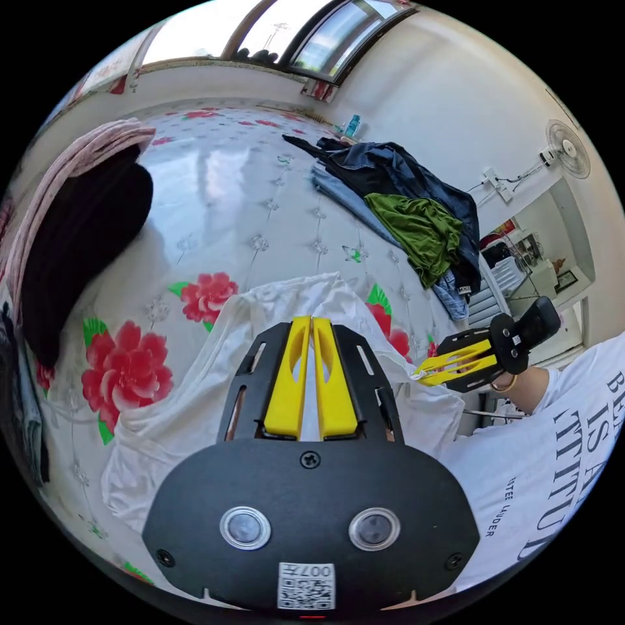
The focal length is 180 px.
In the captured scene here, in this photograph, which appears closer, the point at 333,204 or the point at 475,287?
the point at 333,204

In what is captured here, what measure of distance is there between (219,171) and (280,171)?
0.596 ft

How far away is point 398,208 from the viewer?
54.2 cm

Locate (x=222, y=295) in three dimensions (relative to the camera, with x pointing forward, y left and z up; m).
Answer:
(0.239, 0.131, 0.031)

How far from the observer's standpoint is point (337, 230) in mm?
412

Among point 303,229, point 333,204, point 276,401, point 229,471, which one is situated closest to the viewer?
point 229,471

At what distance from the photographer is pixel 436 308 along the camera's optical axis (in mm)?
481

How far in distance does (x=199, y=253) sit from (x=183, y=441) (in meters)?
0.264

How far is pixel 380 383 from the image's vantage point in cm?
7.7

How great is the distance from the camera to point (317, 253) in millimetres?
349

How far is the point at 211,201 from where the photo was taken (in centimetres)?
29.4

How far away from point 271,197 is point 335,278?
0.253m

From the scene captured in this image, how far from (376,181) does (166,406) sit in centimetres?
88.1

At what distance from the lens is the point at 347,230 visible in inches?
16.93

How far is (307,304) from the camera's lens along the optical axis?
0.288 metres

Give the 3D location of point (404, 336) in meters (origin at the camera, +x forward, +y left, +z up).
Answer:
(0.361, -0.191, -0.041)

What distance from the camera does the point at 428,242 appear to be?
0.513 metres

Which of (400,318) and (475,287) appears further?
(475,287)

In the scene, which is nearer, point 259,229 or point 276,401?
point 276,401

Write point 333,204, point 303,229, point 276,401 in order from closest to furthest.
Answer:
point 276,401 → point 303,229 → point 333,204

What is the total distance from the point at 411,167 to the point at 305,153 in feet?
1.512

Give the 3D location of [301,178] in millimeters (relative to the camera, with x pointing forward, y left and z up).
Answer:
(463, 39, 424)

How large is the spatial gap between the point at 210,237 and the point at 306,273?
18.0cm
